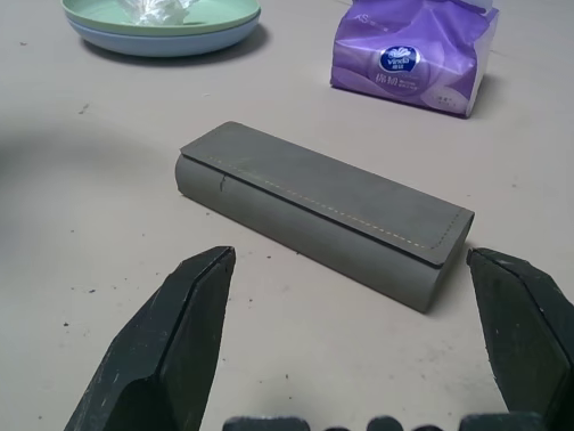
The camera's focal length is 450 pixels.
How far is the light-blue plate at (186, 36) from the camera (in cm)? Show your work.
Real size ~ 14.7 cm
Edge pixels: (85, 39), (249, 35)
Apparent size = sqrt((249 - 85)**2 + (39 - 35)**2) = 164 px
Distance = focal length * real size / apparent size = 450 * 14.7 / 164 = 40.3 cm
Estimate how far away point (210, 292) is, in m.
0.104
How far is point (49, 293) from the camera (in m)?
0.190
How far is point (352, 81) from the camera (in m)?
0.362
